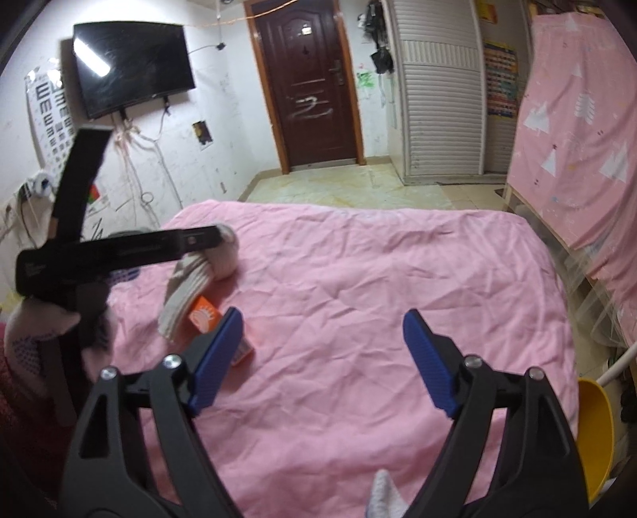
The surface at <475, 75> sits 1.3 m from the camera.
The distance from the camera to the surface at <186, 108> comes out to 1.3 m.
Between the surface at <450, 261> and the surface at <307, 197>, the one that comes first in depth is the surface at <450, 261>.
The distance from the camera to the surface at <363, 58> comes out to 1.8 m.
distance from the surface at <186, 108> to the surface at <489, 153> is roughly 2.5 m
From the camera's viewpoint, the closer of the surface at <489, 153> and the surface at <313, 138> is the surface at <489, 153>.
